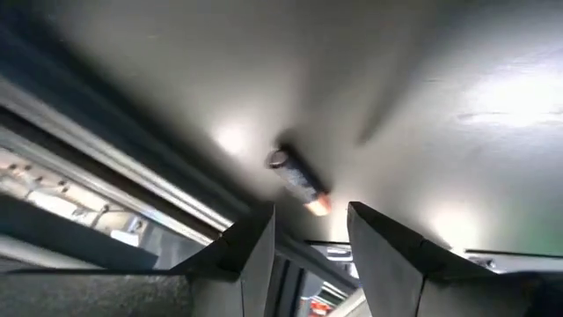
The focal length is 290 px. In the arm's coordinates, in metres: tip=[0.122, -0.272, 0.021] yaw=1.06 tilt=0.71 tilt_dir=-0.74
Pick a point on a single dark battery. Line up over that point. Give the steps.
Single dark battery: pixel (297, 180)
Going straight down, the gripper lands at: (319, 154)
Error right in the image ≈ -0.007 m
Error up in the image ≈ 0.000 m
Image right, in the arm's axes = (cos(yaw), sin(yaw)) = (cos(1.06), sin(1.06)) = (0.489, 0.872)
Image up, in the arm's axes = (-sin(yaw), cos(yaw)) = (-0.872, 0.489)
Move = error right · image right + error up · image up = -0.007 · (0.489, 0.872) + 0.000 · (-0.872, 0.489) = (-0.003, -0.006) m
Goal = tip + move = (0.122, -0.272) + (-0.003, -0.006) = (0.119, -0.278) m
Length of the move = √((-0.003)² + (-0.006)²) = 0.007 m
Lined up before the move (within 0.02 m)? 0.007 < 0.02, so yes
